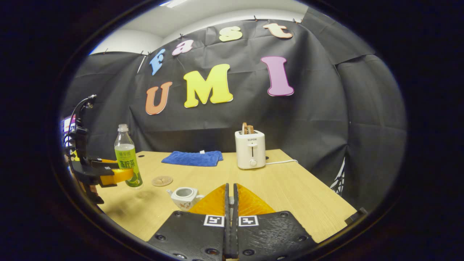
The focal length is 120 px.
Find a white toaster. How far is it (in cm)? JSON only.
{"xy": [250, 154], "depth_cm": 48.8}
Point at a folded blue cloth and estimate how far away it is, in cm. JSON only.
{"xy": [194, 158], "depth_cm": 65.2}
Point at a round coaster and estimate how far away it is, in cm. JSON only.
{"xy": [162, 180], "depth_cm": 40.0}
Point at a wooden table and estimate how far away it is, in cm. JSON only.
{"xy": [290, 188], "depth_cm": 30.8}
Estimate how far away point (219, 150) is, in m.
0.799
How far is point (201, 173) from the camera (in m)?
0.493
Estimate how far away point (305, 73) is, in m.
0.517
